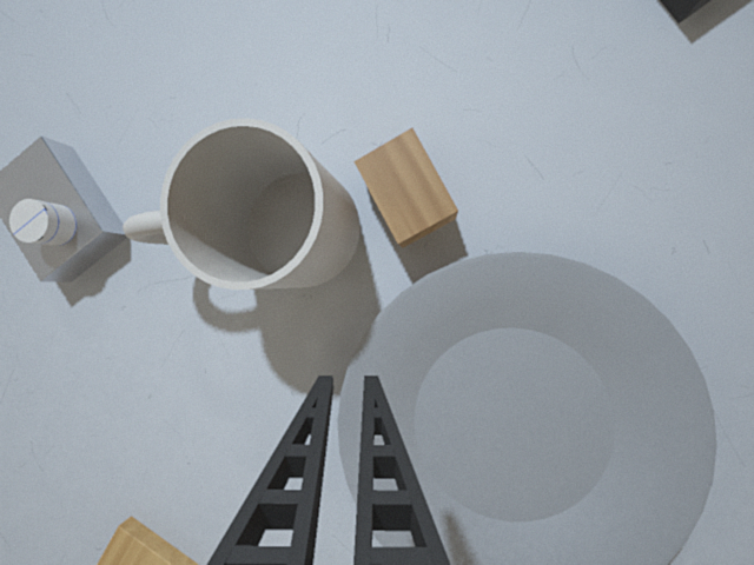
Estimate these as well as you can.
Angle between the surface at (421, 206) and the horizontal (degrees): 0°
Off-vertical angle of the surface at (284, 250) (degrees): 90°
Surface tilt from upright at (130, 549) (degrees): 90°
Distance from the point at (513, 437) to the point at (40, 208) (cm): 27.5 centimetres
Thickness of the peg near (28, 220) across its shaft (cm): 2.3 centimetres
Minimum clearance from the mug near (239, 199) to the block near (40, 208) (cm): 4.1 centimetres
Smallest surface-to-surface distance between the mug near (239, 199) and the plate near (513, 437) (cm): 3.3 centimetres
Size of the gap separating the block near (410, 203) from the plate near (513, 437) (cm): 2.0 centimetres
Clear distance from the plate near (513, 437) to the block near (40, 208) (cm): 15.6 centimetres
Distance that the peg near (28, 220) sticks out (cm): 1.9 centimetres
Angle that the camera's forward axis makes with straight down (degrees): 8°
